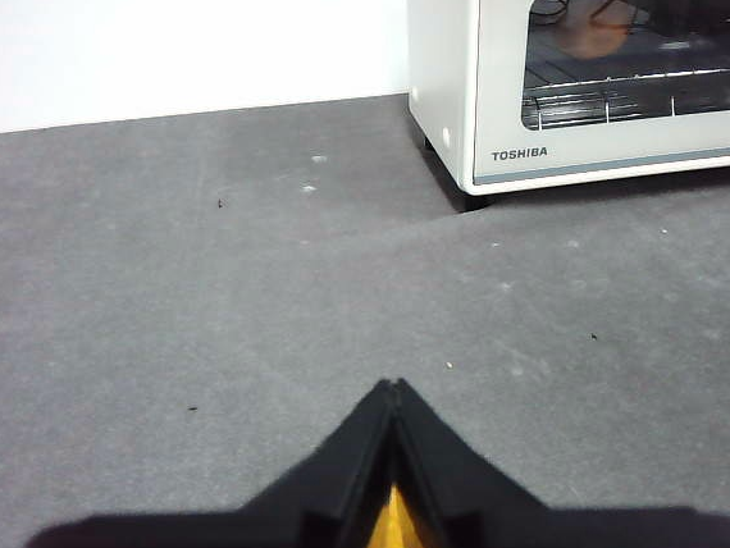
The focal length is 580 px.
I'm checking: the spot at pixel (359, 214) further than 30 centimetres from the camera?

yes

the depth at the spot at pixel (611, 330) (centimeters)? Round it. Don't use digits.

thirty-two centimetres

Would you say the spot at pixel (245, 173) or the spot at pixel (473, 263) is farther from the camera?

the spot at pixel (245, 173)

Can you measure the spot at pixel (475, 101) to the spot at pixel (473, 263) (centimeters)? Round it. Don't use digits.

eleven centimetres

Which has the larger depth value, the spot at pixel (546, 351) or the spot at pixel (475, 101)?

the spot at pixel (475, 101)

